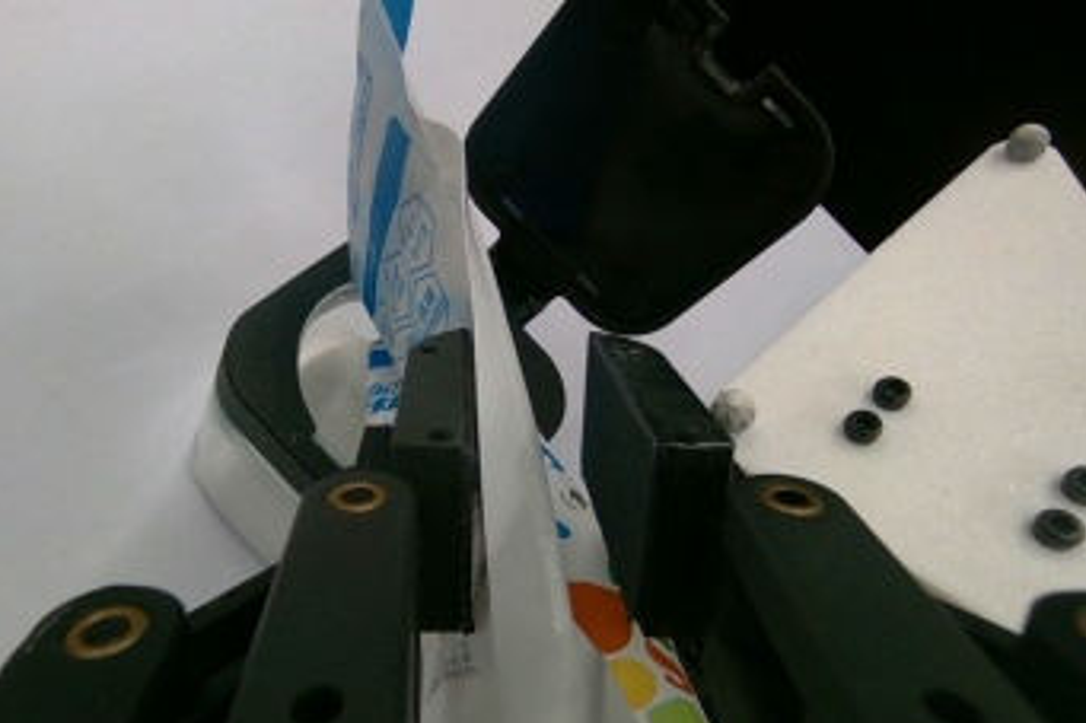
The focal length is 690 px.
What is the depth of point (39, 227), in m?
0.227
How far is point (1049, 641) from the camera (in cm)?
6.0
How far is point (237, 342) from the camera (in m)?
0.153
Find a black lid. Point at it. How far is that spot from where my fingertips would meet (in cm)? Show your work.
Where the fingertips would meet: pixel (523, 394), depth ≈ 11.2 cm
Black lid: pixel (651, 167), depth ≈ 16.4 cm
Forward = object depth − fingertip depth = 16.4 − 11.2 = 5.2 cm
Right of the fingertips ≈ 3.5 cm
Down from the fingertips ≈ -5.3 cm
Total distance = √(forward² + right² + down²) = √(5.2² + 3.5² + (-5.3)²) = 8.2 cm
